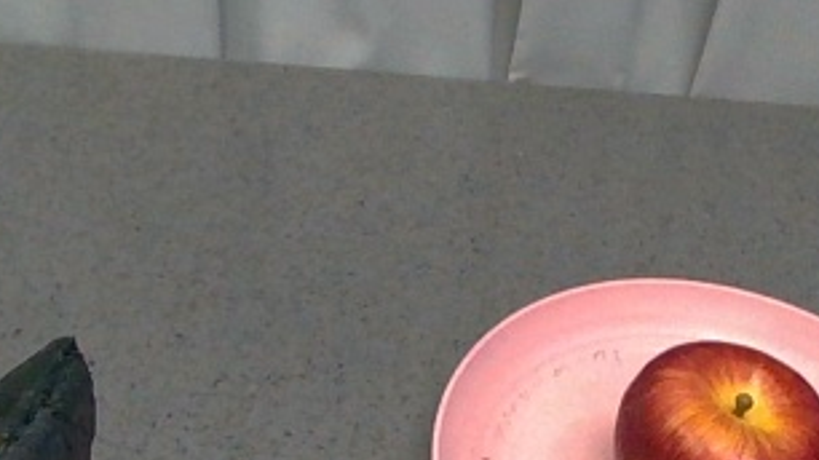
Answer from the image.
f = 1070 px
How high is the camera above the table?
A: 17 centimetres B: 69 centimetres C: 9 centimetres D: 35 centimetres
D

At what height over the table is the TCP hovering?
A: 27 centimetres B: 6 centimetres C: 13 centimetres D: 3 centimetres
A

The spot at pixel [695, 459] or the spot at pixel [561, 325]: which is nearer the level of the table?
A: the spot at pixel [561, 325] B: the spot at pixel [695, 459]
A

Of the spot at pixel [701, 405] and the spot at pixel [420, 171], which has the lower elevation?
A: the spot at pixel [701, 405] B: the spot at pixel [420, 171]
B

